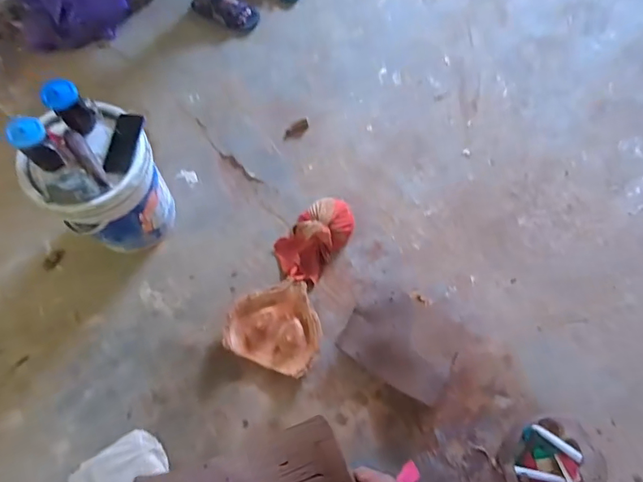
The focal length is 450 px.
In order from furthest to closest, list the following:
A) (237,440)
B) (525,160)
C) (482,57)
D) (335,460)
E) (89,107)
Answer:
1. (482,57)
2. (525,160)
3. (237,440)
4. (89,107)
5. (335,460)

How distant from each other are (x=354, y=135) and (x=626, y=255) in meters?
0.929

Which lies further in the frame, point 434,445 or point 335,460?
point 434,445

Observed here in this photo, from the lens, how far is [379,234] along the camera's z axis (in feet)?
4.688

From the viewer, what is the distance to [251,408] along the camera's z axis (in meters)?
1.246

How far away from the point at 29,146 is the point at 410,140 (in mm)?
1083

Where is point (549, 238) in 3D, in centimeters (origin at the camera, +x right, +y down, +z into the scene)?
(72.4, -0.7, 143.3)

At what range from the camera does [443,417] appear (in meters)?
1.224

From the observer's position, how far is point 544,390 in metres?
1.275

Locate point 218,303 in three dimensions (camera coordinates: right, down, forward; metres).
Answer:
(-0.309, 0.189, 1.340)

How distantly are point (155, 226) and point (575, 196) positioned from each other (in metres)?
1.321

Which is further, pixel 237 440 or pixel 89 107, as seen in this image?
pixel 237 440

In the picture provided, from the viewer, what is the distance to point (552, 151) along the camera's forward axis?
152.6 centimetres

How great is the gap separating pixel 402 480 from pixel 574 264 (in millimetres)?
824

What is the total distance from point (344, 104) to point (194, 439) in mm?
1149

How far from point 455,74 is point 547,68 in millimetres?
343

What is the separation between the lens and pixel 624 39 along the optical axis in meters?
1.661

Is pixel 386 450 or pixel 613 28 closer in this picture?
pixel 386 450

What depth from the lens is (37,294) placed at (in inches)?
52.33

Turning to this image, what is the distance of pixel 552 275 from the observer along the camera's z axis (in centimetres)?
137.7

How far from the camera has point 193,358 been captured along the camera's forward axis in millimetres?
1301

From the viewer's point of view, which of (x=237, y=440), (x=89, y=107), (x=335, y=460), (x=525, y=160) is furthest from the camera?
(x=525, y=160)

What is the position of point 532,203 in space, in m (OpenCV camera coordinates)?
(0.686, -0.119, 1.471)
